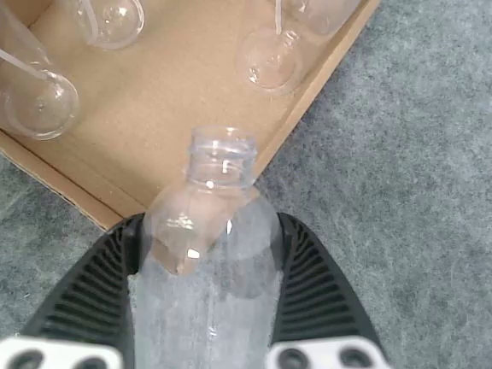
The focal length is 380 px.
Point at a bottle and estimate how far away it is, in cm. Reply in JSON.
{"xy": [207, 284], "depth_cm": 11.5}
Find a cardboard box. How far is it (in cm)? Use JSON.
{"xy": [147, 91], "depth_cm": 22.0}
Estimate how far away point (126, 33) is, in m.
0.221
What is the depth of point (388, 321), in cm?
20.9
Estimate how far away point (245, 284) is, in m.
0.117
